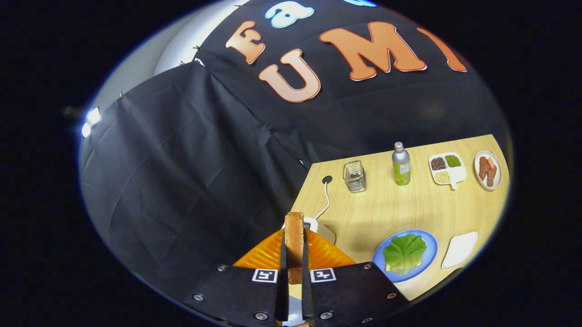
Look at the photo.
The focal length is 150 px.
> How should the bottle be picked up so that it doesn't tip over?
Grip it firmly around the middle of its body and lift it straight up.
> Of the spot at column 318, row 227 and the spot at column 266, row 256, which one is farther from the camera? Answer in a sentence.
The more distant is the spot at column 318, row 227.
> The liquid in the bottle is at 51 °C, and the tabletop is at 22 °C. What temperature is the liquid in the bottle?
The liquid in the bottle is at 51 °C.
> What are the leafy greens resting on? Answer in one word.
Plate
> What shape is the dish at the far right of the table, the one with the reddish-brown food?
Oval
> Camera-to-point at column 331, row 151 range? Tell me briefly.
959 millimeters.
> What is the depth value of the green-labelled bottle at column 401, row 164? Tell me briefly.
Roughly 384 millimeters from the viewpoint.
